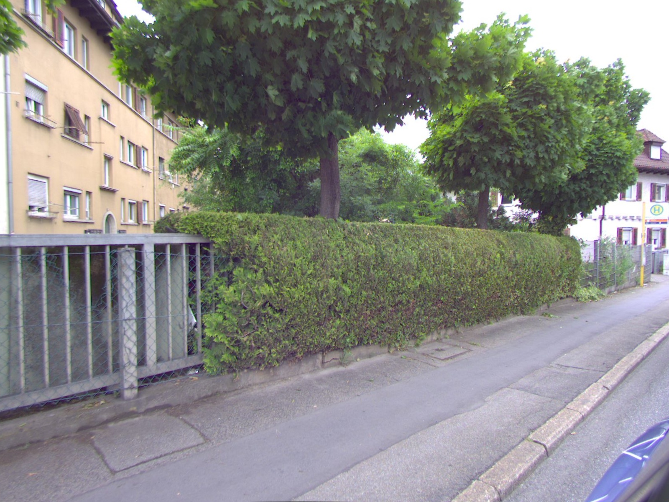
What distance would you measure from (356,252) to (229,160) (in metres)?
7.64

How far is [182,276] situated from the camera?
3.50 m

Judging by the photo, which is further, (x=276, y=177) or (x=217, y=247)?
(x=276, y=177)

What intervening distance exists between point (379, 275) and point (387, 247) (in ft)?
1.21

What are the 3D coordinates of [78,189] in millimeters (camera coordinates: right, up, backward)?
(-9942, 2307, -15407)

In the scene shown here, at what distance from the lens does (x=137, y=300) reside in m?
3.25

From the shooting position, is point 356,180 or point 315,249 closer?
point 315,249

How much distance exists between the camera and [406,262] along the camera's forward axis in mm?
5324

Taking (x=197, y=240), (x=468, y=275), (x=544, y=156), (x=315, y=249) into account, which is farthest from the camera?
(x=544, y=156)

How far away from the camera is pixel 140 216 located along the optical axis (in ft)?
72.3

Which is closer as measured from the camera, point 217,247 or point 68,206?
point 217,247

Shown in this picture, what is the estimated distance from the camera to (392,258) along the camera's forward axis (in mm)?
5090

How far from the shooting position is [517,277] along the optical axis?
7891mm

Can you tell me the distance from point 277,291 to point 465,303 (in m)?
3.78

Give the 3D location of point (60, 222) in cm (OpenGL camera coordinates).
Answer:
(-970, 97, -1396)

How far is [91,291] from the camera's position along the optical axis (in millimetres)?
2940

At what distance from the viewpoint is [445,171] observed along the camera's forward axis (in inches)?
299

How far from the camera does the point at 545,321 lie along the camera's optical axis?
7874 millimetres

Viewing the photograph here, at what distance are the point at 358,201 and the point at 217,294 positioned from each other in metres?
8.27

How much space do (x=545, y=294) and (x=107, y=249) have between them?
8848 millimetres

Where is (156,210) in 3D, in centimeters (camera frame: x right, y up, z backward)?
(-1115, 245, -2514)

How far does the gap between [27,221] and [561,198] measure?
15076mm

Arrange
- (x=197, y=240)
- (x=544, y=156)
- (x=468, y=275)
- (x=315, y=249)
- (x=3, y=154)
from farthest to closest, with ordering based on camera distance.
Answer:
(x=3, y=154), (x=544, y=156), (x=468, y=275), (x=315, y=249), (x=197, y=240)
